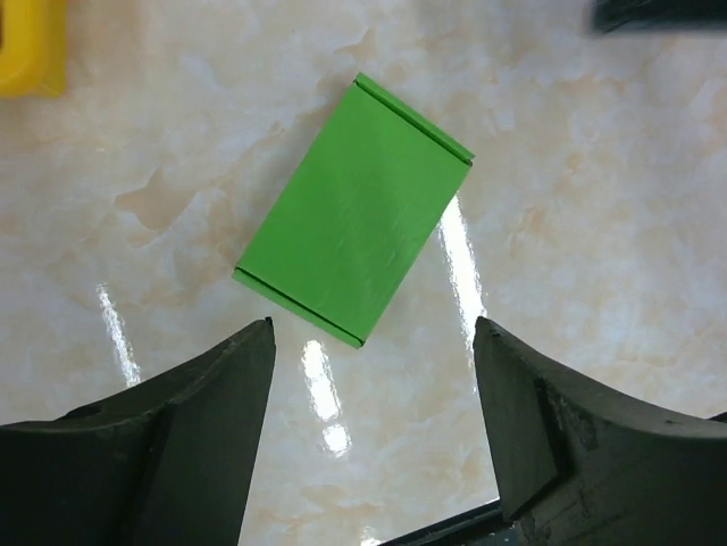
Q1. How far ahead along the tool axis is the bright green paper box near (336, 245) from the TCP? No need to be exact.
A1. 9 cm in the pointing direction.

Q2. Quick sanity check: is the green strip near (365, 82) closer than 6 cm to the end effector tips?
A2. no

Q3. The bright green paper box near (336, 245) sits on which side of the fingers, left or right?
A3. Pretty sure it's left.

